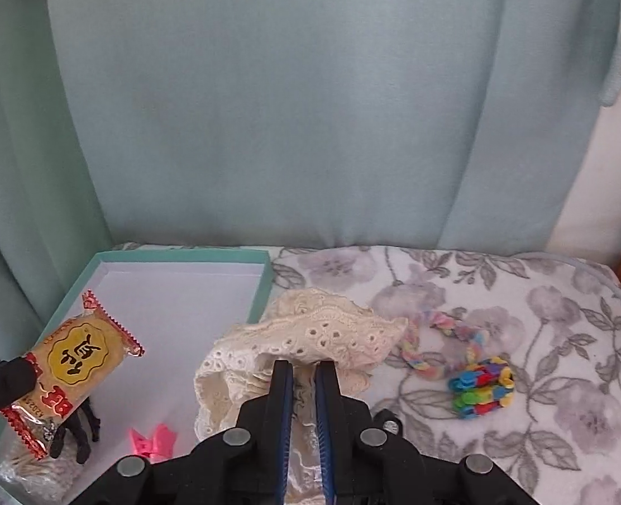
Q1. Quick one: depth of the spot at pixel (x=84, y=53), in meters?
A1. 0.227

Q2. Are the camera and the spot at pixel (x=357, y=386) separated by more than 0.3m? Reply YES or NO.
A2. NO

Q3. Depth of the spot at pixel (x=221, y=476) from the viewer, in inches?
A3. 2.4

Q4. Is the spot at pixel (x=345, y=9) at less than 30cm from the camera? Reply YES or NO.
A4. YES

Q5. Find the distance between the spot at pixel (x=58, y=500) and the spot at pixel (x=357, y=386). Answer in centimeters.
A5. 25.2

